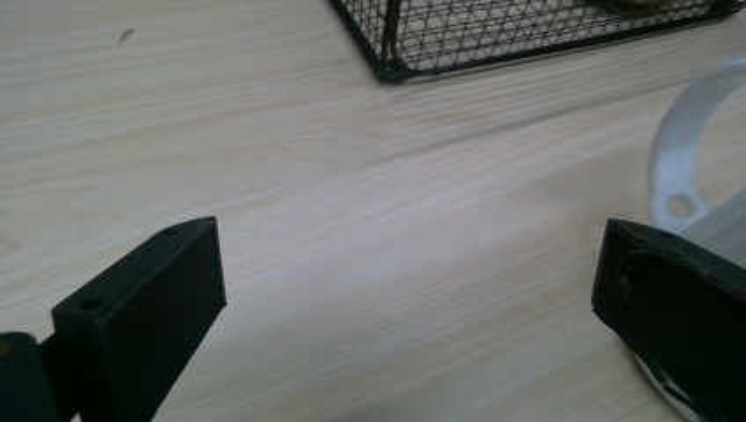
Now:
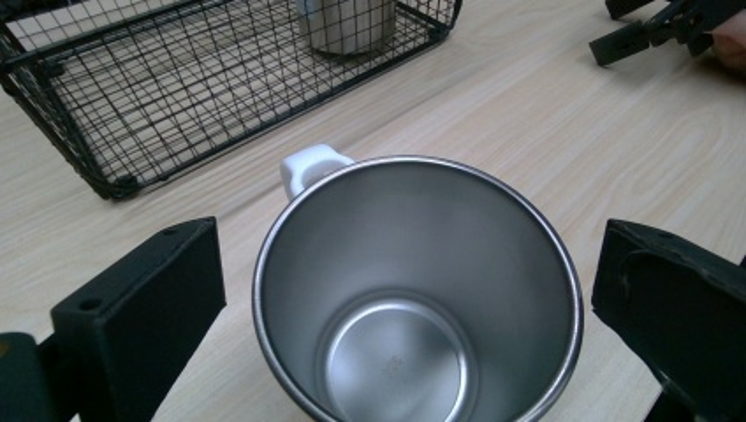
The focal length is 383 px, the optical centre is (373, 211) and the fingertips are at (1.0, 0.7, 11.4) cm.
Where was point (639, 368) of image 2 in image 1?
out of view
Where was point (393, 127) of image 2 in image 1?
[674, 93]
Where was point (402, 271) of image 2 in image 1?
out of view
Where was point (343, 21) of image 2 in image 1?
out of view
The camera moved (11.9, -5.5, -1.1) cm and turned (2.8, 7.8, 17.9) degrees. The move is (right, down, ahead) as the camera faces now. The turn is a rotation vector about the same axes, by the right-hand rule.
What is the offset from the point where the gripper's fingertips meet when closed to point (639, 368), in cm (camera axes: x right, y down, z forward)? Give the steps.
Match in image 1: out of view, so can't triangulate
Estimated depth ≈ 18.5 cm
Right of the camera ≈ 13.0 cm
Down from the camera ≈ 7.7 cm
From the fingertips = (right, down, depth) - fingertips = (13.0, 7.7, 18.5) - (1.0, 0.7, 11.4) = (12.0, 7.0, 7.1) cm
Would closing now pinch that exact spot? no
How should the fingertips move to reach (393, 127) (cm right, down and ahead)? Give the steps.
Match in image 1: (674, 93)
Lens distortion: small
Without the rotation = (674, 93) rotated by (-2.8, -7.8, -17.9) degrees = (552, 51)
Shift in x = 552 - 393 = 159 px
Pixels from centre = 552 - 373 = 179 px
Depth = (focal length * move right - pixels from centre * move ahead) / shift = (383 * 11.9 - 179 * (-1.1)) / 159 = (4557.7 - (-196.9)) / 159 = 4754.6 / 159 = 29.9 cm
Right of the camera = (x - centre x) * depth / focal length = (393 - 373) * 29.9 / 383 = 1.6 cm
Down from the camera = (y - centre y) * depth / focal length = (127 - 211) * 29.9 / 383 = -6.6 cm
From the fingertips = (right, down, depth) - fingertips = (1.6, -6.6, 29.9) - (1.0, 0.7, 11.4) = (0.6, -7.3, 18.5) cm
Would closing now pinch that exact spot? no
